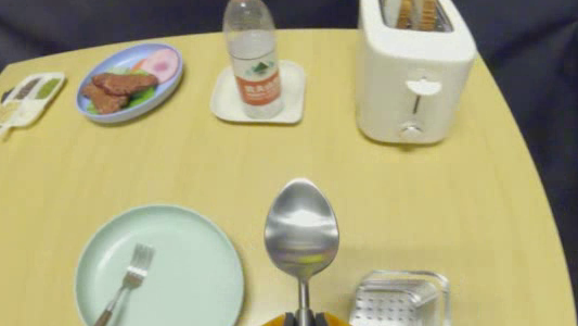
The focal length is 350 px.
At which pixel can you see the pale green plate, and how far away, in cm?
(184, 316), 31.9 cm

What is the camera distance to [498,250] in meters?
0.334

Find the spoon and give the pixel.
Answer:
(302, 237)

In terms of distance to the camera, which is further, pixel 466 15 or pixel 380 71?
pixel 466 15

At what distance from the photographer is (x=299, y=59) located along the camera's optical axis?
1.868ft

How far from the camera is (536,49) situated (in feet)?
2.109

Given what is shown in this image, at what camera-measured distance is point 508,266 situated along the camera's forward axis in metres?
0.319

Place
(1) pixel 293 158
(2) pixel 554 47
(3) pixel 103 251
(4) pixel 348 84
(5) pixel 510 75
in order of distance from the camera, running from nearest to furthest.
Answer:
1. (3) pixel 103 251
2. (1) pixel 293 158
3. (4) pixel 348 84
4. (2) pixel 554 47
5. (5) pixel 510 75

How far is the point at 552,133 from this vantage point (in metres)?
0.716

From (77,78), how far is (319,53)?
490 mm

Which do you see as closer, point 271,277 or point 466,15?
point 271,277

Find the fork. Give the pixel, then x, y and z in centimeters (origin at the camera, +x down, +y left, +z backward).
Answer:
(115, 302), at (17.1, 18.9, -31.3)

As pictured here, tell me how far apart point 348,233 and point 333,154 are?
12.2 centimetres

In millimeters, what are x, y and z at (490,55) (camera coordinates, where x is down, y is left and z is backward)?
(-297, -480, -701)

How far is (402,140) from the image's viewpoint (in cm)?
42.1

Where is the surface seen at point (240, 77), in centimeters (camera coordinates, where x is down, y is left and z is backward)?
(-12.0, 6.1, -41.9)

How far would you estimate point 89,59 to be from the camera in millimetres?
639

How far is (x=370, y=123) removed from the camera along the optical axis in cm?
41.8

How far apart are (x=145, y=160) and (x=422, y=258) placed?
15.02 inches

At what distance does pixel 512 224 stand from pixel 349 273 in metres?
0.209
